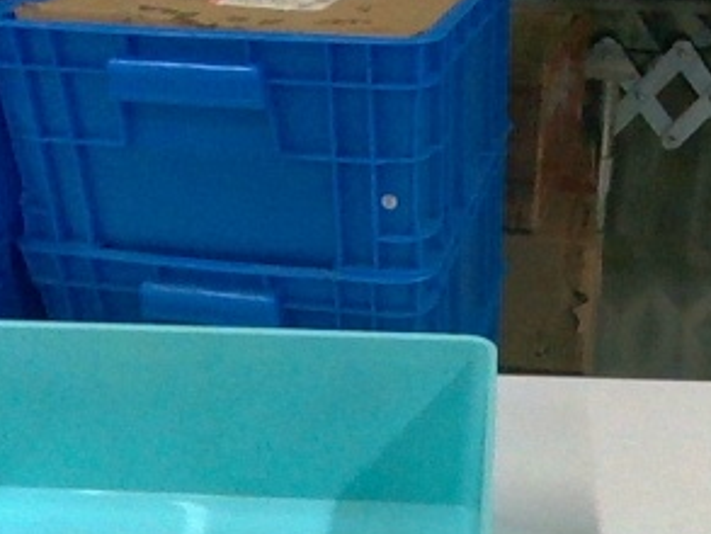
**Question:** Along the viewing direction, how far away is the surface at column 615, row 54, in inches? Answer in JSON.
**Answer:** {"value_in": 56.5}

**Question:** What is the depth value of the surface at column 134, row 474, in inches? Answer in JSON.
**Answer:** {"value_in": 20.8}

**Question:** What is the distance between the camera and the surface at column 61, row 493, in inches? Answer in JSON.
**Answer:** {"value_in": 21.1}

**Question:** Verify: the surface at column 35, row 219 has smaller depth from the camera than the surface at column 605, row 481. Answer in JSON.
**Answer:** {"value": false}

